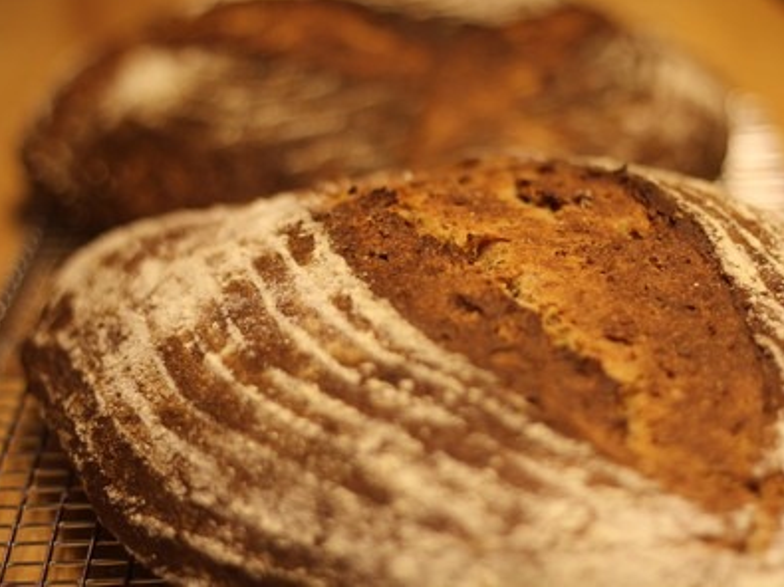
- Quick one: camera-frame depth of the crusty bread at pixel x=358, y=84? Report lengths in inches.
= 21.6
